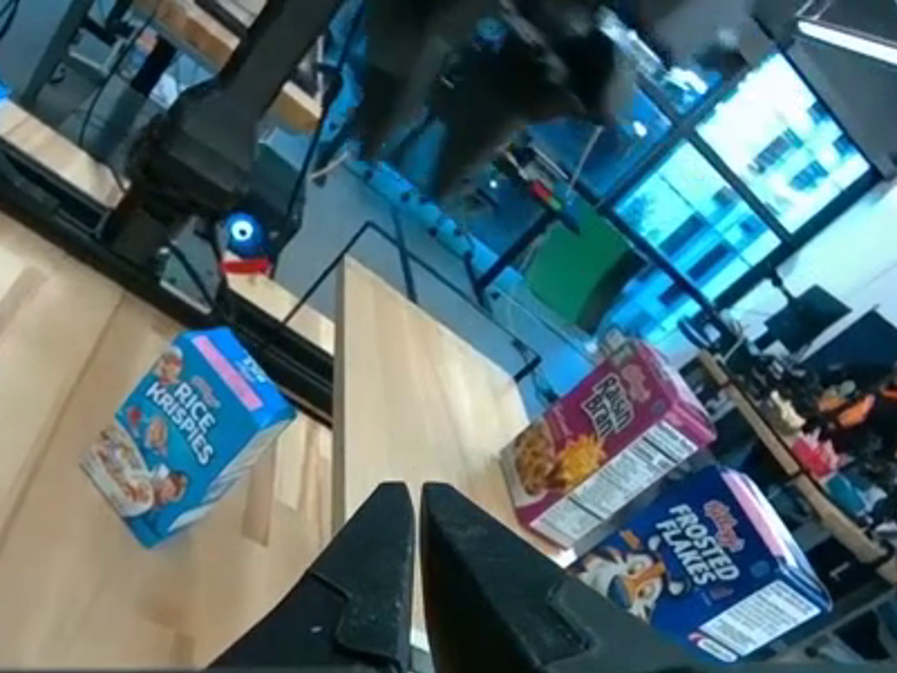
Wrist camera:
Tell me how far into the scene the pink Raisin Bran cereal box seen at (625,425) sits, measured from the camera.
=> 43.0 cm
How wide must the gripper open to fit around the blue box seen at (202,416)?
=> 7.8 cm
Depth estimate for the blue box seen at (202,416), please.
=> 40.8 cm
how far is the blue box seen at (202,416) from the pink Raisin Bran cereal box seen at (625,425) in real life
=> 24.7 cm
